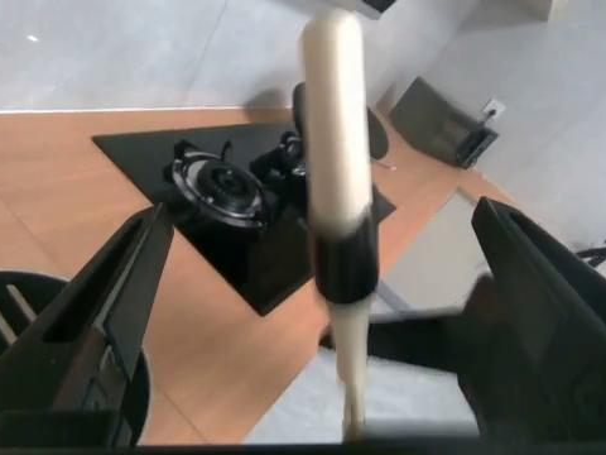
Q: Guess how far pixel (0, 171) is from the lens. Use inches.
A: 19.7 inches.
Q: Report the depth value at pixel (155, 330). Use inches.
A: The camera is 19.1 inches from pixel (155, 330).
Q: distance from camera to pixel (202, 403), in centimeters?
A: The depth is 46.7 centimeters.
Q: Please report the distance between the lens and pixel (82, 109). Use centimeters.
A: The depth is 68.5 centimeters.
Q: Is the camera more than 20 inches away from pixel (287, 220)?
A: Yes.
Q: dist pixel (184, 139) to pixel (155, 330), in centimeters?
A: roughly 42.4 centimeters
